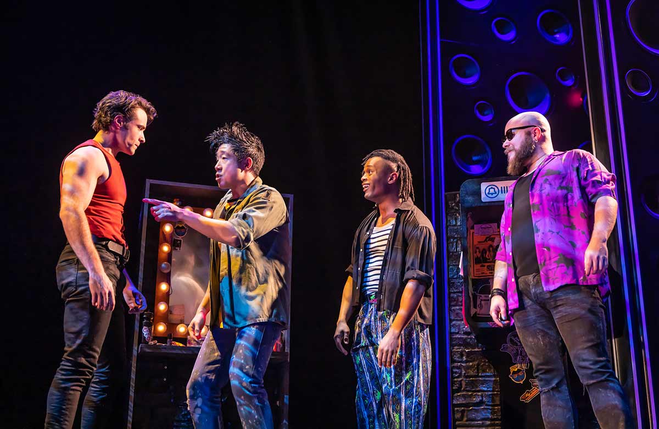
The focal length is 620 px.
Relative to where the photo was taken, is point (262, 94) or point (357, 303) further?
point (262, 94)

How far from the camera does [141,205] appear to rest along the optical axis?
12.7 feet

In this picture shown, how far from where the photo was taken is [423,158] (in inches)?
147

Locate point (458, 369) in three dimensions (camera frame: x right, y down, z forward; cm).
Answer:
(69, 82, 329)

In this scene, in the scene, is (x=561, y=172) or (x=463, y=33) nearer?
(x=561, y=172)

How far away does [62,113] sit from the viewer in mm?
3758

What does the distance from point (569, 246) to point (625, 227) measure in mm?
639

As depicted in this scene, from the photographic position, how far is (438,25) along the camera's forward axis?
370cm

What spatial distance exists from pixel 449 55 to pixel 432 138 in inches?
20.1

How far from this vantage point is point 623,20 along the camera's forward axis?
3.25 meters

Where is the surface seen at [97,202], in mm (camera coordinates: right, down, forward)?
(-1018, -54, 2711)

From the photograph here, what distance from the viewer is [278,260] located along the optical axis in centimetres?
279

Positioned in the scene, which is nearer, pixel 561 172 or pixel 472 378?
pixel 561 172

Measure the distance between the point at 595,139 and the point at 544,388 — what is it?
4.44 feet

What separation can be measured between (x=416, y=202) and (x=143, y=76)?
7.39 ft

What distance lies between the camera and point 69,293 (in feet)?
8.38

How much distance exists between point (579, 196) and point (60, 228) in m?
2.84

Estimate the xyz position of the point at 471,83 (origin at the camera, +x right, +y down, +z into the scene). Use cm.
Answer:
(82, -75, 356)

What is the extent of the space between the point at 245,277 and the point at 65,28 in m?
2.27

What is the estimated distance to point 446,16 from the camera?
3725 mm

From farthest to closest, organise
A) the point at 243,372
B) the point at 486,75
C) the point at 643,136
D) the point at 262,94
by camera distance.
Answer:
the point at 262,94, the point at 486,75, the point at 643,136, the point at 243,372

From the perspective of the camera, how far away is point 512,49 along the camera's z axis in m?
3.57

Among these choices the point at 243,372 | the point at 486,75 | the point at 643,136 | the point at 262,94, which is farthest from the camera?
the point at 262,94
